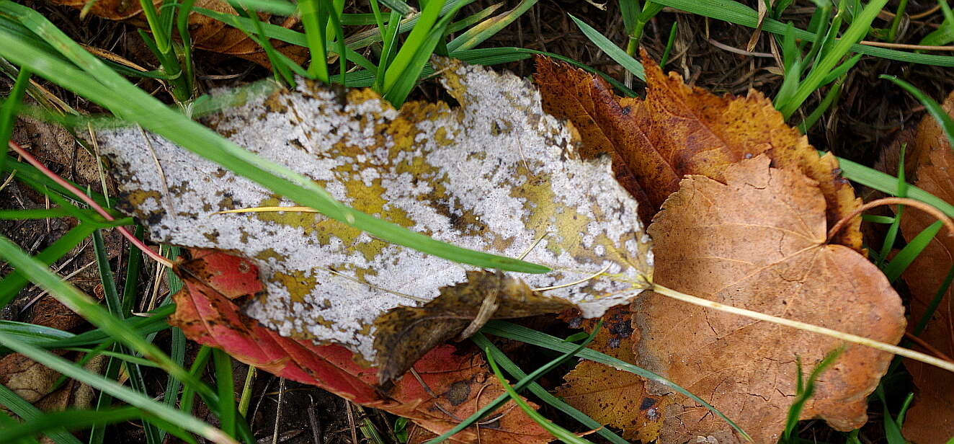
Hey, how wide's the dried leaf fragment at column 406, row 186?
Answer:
My estimate is 4.2 centimetres.
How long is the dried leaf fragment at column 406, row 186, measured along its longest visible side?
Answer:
7.1 centimetres, roughly.
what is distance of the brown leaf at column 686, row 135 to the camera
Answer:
Roughly 11.1 centimetres from the viewpoint.
